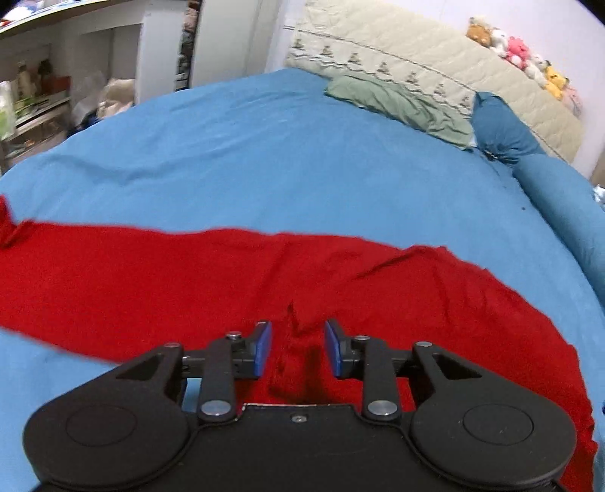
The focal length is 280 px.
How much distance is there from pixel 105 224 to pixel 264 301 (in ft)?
0.578

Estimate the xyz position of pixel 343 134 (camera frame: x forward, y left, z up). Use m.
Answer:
(0.578, -0.097, 0.280)

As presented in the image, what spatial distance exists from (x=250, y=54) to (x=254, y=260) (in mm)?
1402

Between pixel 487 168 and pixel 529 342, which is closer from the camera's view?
pixel 529 342

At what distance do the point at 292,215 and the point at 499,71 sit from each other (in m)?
1.515

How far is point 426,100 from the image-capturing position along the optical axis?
936 millimetres

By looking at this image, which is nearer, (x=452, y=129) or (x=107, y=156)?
(x=107, y=156)

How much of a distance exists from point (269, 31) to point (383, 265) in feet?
5.143

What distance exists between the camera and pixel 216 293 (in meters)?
0.205

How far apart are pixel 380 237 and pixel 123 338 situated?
280mm

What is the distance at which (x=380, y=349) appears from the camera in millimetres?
94

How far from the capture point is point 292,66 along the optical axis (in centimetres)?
119.4

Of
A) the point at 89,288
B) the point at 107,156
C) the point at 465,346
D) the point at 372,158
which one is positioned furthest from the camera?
the point at 372,158

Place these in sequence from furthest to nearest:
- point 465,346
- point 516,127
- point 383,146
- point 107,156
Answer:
point 516,127, point 383,146, point 107,156, point 465,346

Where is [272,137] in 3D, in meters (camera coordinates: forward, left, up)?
(0.461, 0.051, 0.216)

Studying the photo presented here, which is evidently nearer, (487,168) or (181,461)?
(181,461)

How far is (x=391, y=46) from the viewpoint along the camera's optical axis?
40.25 inches

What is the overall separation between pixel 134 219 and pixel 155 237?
0.126ft

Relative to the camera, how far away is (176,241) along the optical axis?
233 mm

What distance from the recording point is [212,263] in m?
0.225

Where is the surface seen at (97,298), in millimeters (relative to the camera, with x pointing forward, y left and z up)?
(168, 154, -30)

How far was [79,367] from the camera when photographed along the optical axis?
0.422ft

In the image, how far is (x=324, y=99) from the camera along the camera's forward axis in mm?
819
